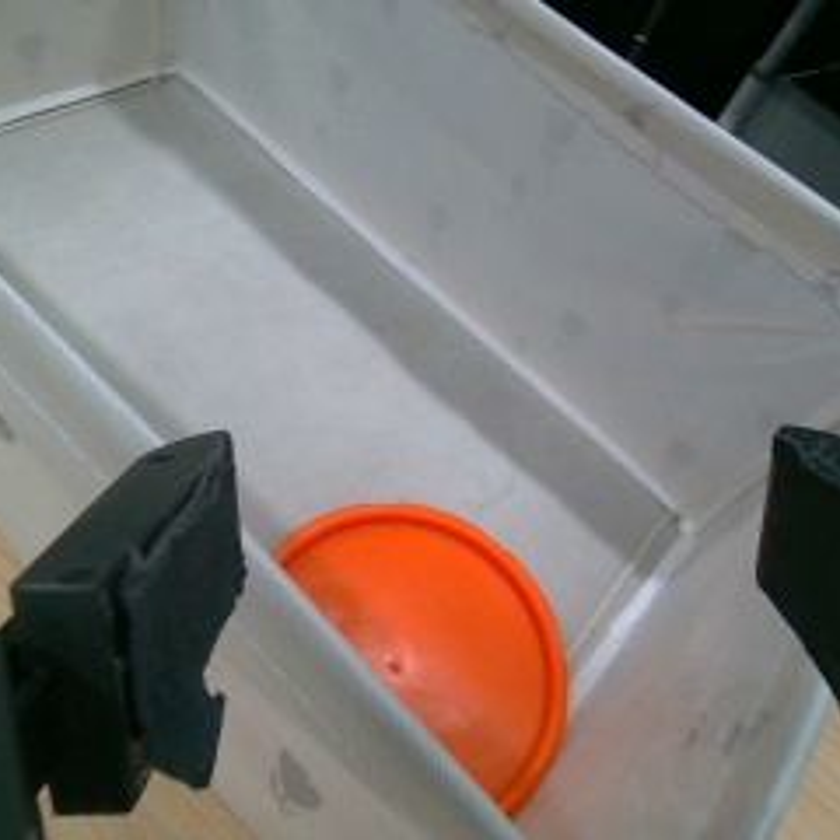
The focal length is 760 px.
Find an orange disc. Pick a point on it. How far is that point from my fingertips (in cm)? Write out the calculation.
Where the fingertips would meet: pixel (500, 464), depth ≈ 11.2 cm
Orange disc: pixel (446, 638), depth ≈ 31.7 cm
Ahead = object depth - fingertip depth = 31.7 - 11.2 = 20.5 cm
Right of the fingertips ≈ -0.6 cm
Down from the fingertips ≈ 8.5 cm
Distance = √(ahead² + right² + down²) = √(20.5² + (-0.6)² + 8.5²) = 22.2 cm
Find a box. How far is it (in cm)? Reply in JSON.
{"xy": [229, 285], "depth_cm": 43.2}
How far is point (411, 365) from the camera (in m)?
0.438
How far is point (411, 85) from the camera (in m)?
0.410
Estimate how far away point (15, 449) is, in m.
0.201
